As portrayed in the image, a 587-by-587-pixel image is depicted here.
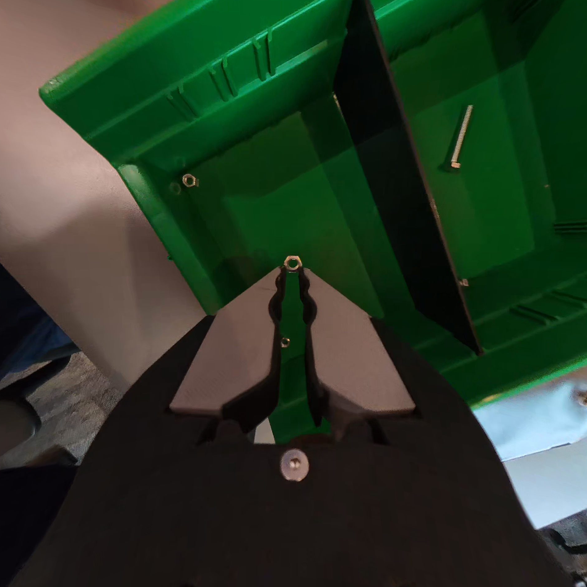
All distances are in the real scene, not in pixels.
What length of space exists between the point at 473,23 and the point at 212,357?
0.273 meters

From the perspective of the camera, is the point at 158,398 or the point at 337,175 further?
the point at 337,175

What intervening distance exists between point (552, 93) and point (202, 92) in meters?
0.233

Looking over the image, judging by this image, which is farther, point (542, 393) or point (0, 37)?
point (542, 393)

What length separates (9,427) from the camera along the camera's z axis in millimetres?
336

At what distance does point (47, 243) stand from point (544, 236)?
0.413 metres

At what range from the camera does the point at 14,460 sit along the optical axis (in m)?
1.159

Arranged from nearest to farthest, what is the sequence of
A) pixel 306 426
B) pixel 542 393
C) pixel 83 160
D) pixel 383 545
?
1. pixel 383 545
2. pixel 306 426
3. pixel 83 160
4. pixel 542 393

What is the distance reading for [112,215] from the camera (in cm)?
20.0

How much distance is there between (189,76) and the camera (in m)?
0.113

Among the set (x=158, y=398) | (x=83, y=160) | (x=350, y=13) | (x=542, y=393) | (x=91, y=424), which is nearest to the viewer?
(x=158, y=398)

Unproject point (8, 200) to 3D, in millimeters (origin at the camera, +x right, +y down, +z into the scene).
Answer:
(-223, -73, 195)

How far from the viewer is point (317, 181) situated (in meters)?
0.196

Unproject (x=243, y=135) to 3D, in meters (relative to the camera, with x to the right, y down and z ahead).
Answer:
(-0.037, -0.115, 0.181)

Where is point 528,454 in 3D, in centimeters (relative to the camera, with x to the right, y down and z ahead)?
(25.5, 17.5, 27.2)

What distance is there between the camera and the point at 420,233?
154 mm

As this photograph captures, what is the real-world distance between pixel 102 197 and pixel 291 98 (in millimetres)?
161

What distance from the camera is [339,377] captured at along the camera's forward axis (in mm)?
72

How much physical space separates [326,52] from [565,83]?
0.536ft

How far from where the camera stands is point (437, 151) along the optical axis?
193 millimetres

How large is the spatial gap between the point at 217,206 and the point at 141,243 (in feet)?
0.235

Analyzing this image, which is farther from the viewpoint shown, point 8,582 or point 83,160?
point 8,582

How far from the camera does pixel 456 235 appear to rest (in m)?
0.209
